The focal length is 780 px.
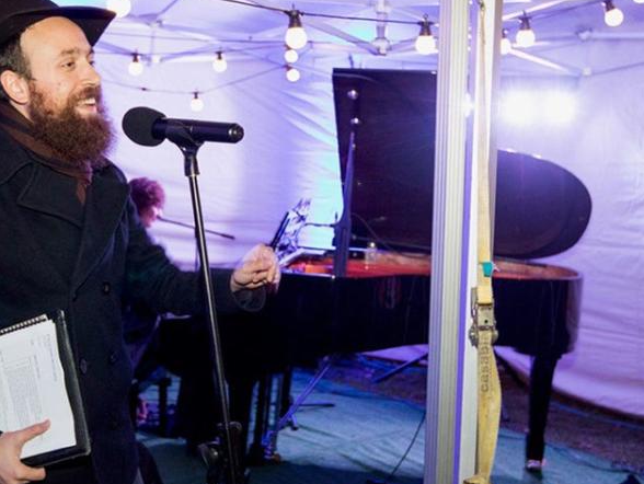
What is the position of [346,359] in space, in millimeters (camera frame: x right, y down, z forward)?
(264, 1291, 8592)

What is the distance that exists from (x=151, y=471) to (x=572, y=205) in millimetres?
3299

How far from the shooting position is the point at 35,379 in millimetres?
1610

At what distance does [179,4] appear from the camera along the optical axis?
22.2ft

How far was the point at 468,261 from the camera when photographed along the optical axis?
1.81 meters

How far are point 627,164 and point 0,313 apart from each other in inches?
247

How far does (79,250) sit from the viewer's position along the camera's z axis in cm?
178

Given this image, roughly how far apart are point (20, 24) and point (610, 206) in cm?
613

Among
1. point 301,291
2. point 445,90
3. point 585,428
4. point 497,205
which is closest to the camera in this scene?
point 445,90

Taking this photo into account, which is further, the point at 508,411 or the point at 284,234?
the point at 508,411

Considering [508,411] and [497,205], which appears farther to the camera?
[508,411]

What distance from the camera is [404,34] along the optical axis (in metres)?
7.85

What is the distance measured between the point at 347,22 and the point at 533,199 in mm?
2773

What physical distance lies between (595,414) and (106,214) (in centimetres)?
614

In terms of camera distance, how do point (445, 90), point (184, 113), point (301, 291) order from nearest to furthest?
point (445, 90) < point (301, 291) < point (184, 113)

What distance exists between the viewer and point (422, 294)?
455cm

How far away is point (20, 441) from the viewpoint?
1541mm

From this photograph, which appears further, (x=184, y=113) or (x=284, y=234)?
(x=184, y=113)

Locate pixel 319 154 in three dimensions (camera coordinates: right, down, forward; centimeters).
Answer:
(-4, -93, 853)

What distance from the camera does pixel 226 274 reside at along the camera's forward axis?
2.07 meters

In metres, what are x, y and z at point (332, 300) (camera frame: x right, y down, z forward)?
(0.05, 0.32, 4.31)

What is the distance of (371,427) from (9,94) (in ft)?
15.8

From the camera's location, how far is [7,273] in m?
1.69
